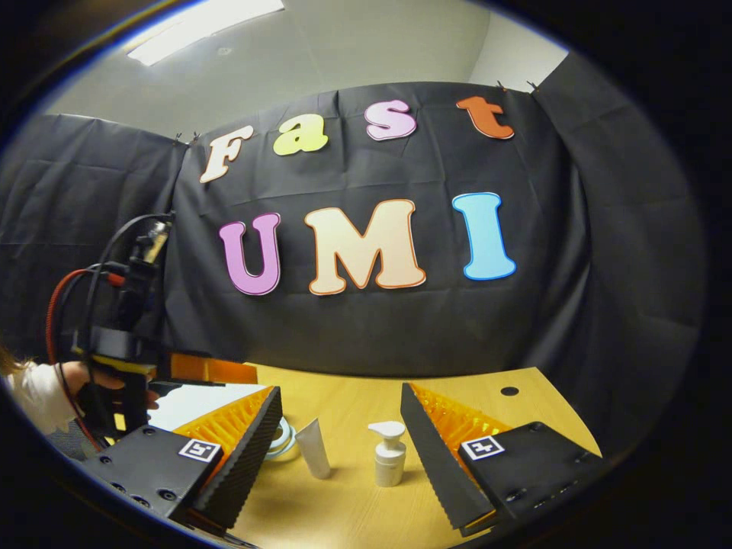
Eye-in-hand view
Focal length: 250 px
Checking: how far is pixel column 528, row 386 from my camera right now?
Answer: 53.7 cm
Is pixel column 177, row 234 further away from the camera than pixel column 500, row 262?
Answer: yes
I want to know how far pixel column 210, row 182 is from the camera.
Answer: 91.5 cm
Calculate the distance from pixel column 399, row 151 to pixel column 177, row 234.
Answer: 108.7 cm
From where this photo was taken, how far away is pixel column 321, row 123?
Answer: 87.3 cm
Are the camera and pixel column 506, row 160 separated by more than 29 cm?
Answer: yes
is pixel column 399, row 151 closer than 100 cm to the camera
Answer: yes
